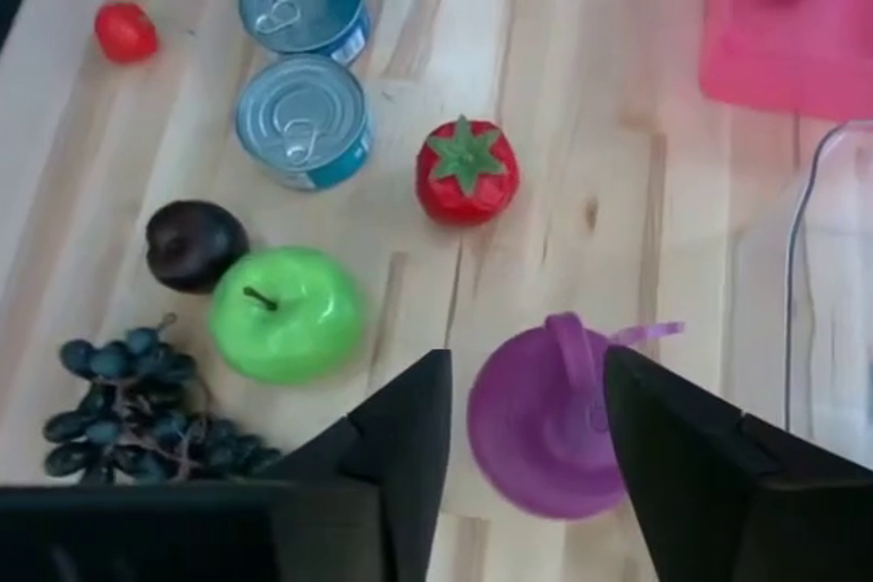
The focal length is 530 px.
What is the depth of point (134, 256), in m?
0.348
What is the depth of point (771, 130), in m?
0.370
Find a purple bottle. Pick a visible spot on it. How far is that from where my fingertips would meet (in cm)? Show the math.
Where the fingertips would meet: pixel (539, 376), depth ≈ 10.9 cm
Purple bottle: pixel (535, 413), depth ≈ 14.9 cm
Forward = object depth - fingertip depth = 14.9 - 10.9 = 4.0 cm
Right of the fingertips ≈ 0.3 cm
Down from the fingertips ≈ 1.7 cm
Distance = √(forward² + right² + down²) = √(4.0² + 0.3² + 1.7²) = 4.4 cm
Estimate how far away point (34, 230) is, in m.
0.353
